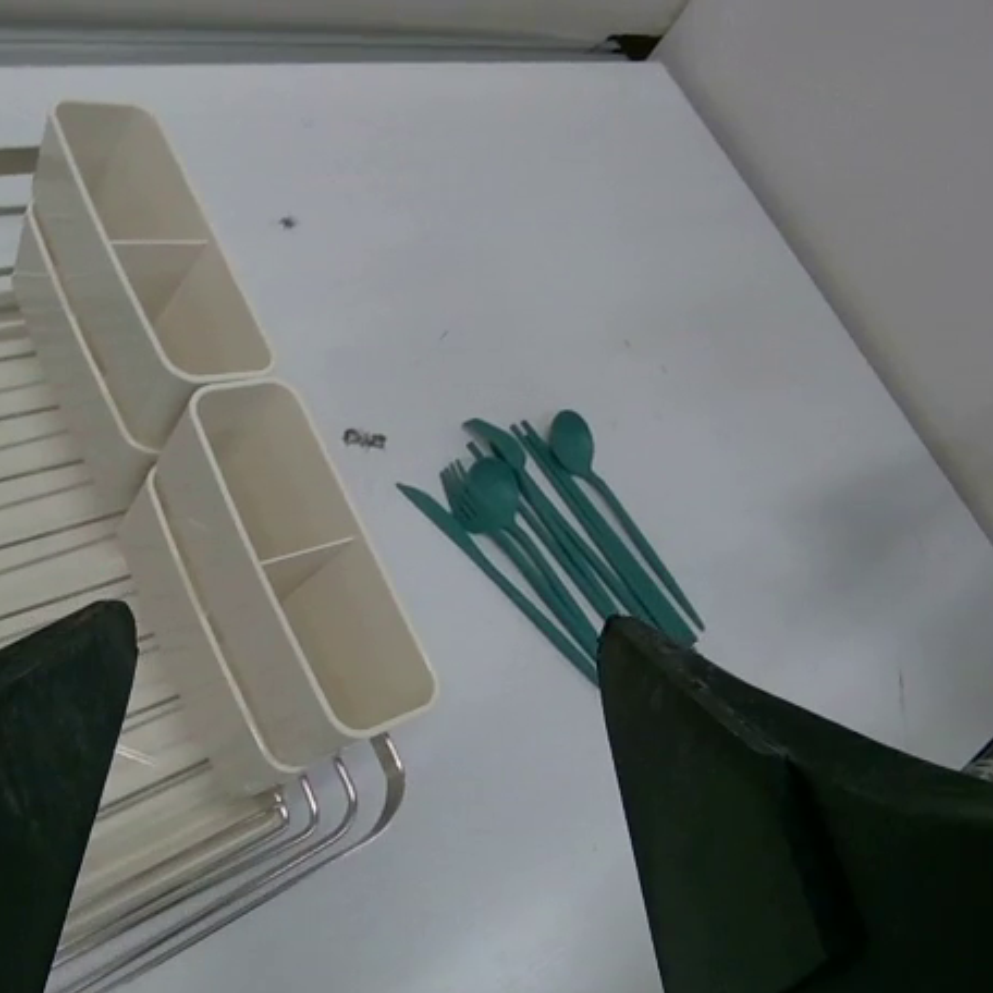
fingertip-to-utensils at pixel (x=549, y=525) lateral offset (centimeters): right by 10.4
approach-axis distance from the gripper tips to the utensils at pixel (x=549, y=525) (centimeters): 27.8
